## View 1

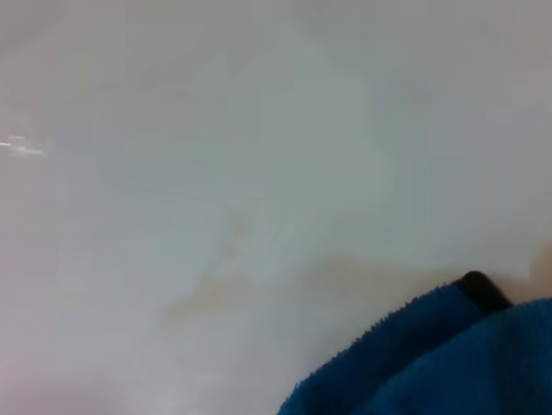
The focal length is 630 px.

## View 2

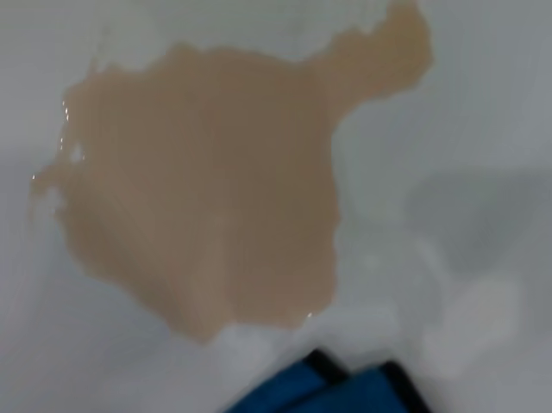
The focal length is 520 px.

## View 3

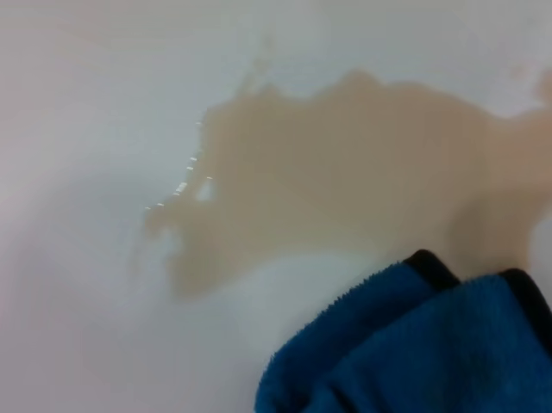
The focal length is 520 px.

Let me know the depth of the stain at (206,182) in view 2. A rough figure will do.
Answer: 10 inches
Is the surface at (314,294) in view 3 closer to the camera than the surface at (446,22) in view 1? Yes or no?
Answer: yes
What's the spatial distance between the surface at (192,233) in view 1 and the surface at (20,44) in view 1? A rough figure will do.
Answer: 4 inches
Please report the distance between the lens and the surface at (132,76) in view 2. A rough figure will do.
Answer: 10 inches
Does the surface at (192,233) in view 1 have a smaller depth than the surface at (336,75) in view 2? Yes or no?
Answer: yes
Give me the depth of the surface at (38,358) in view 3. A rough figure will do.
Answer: 7 inches
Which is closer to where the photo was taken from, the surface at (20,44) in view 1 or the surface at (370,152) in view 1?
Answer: the surface at (370,152) in view 1
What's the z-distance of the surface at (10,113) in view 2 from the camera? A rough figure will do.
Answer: 10 inches
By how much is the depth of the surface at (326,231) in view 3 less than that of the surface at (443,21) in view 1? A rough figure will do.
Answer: 1 inch
